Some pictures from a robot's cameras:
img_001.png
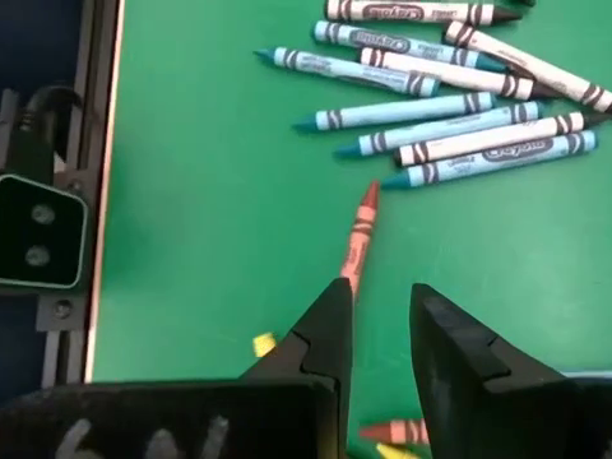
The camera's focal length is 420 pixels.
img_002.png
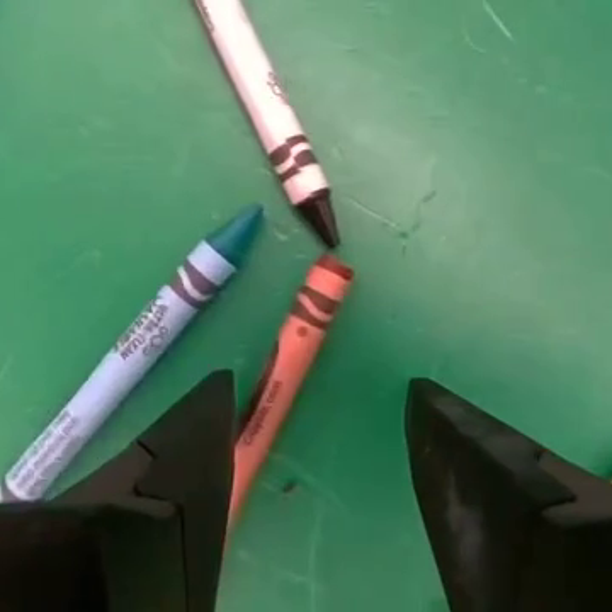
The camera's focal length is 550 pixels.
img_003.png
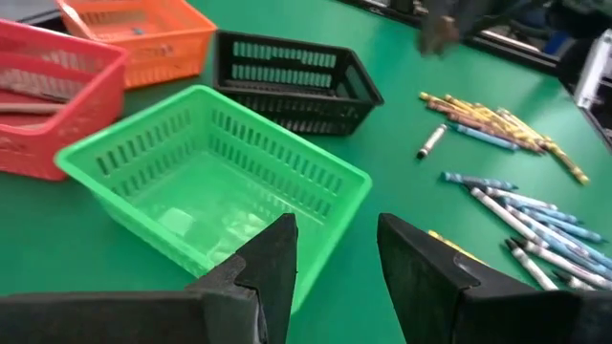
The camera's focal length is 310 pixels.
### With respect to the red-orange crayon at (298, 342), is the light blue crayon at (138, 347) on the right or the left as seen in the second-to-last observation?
left

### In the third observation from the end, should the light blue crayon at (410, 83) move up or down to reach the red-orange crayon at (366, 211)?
down

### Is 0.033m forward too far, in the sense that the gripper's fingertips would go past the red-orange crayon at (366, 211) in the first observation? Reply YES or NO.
NO

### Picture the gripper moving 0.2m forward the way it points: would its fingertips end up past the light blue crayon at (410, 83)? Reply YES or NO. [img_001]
YES

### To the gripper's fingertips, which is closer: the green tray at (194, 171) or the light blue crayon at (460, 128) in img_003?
green tray

